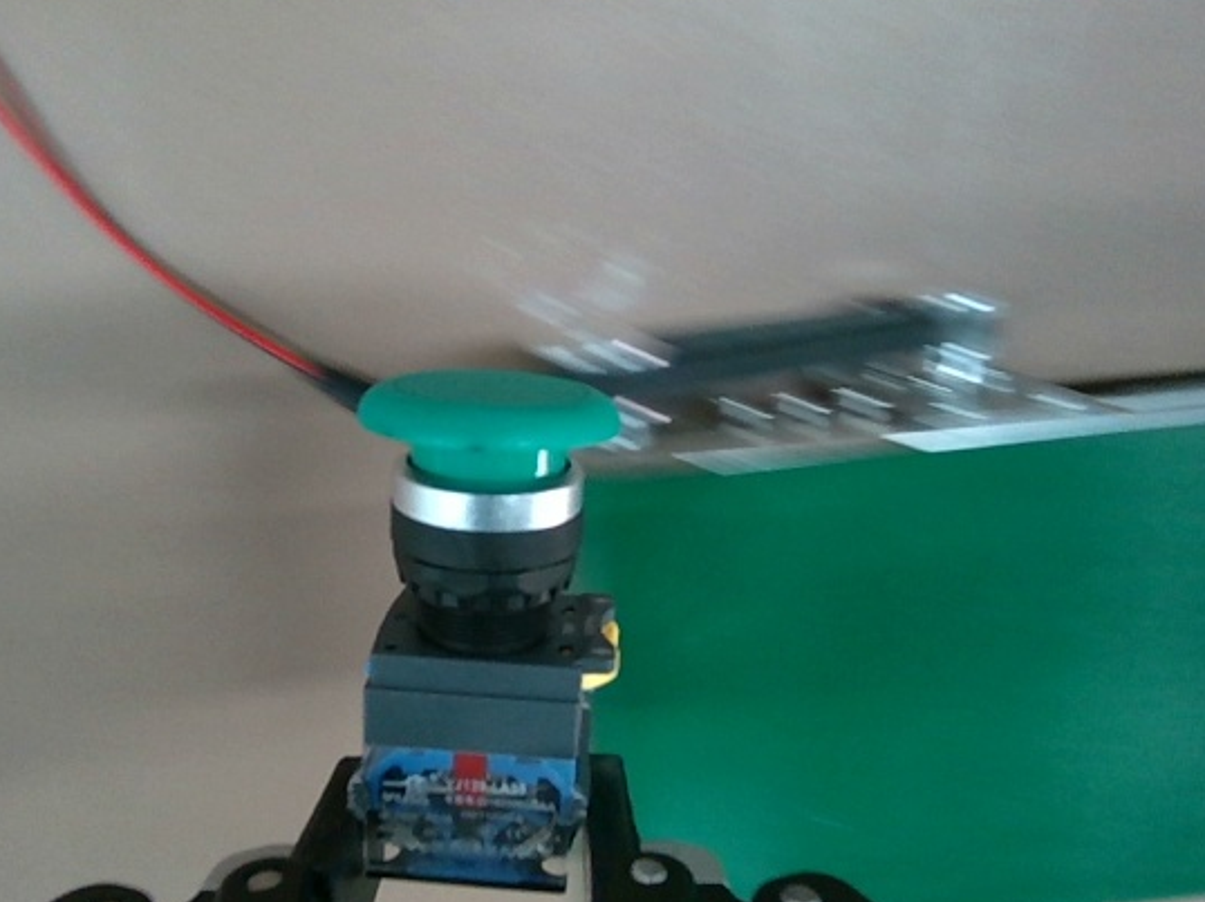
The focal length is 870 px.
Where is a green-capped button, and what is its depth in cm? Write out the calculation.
Location: (487, 433)
Edges: (372, 430), (617, 430)
Size in the image = 617 - 372 = 245 px
True size ≈ 3.5 cm
Distance from the camera = focal length × true size / size in the image = 870 × 3.5 / 245 = 12.4 cm
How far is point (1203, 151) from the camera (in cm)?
25.3
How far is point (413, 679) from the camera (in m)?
0.126
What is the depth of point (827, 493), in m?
0.204
